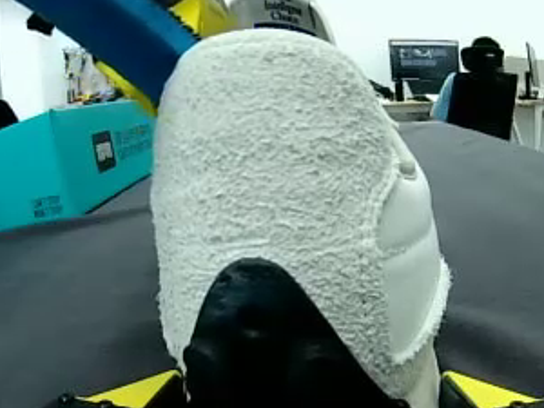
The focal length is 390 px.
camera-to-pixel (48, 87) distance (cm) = 332.9
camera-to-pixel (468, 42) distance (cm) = 282.4
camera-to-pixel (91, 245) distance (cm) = 33.2
